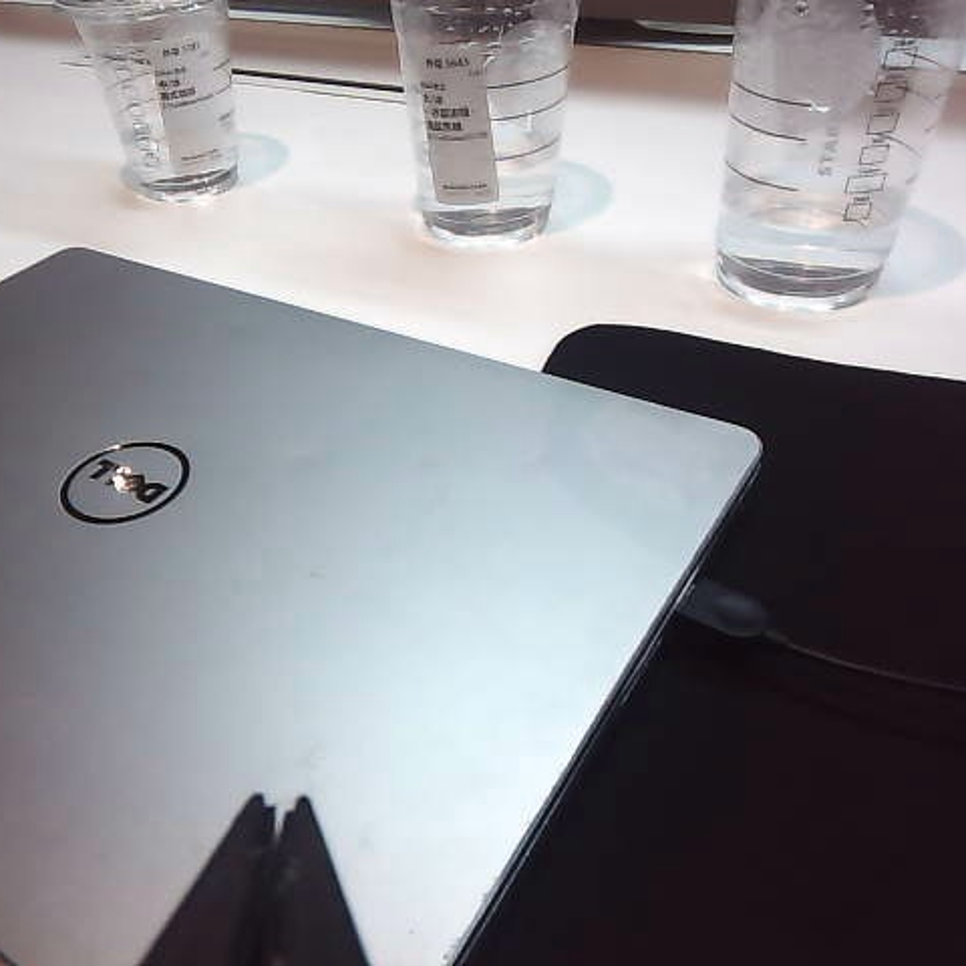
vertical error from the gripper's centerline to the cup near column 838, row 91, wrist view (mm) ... up: 30
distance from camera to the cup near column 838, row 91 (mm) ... 317
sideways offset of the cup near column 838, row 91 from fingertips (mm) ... right: 165
